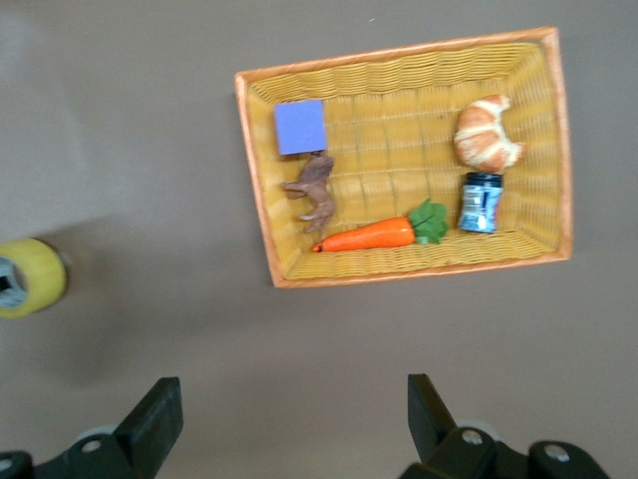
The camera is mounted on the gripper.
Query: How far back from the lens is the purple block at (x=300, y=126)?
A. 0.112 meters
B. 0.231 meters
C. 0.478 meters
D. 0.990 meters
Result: C
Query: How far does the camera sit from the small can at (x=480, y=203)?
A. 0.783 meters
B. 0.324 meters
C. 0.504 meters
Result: C
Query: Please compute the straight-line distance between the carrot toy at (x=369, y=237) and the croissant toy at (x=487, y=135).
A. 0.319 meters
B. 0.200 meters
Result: B
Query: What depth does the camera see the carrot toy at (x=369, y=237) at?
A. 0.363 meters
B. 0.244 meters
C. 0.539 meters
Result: C
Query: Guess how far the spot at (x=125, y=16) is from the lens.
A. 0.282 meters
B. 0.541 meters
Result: B
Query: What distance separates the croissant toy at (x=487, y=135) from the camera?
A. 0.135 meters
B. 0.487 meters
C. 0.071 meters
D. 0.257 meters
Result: B
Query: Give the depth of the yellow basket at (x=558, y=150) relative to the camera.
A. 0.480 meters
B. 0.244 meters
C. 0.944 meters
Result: A
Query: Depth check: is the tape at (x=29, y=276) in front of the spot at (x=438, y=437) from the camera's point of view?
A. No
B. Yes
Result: A
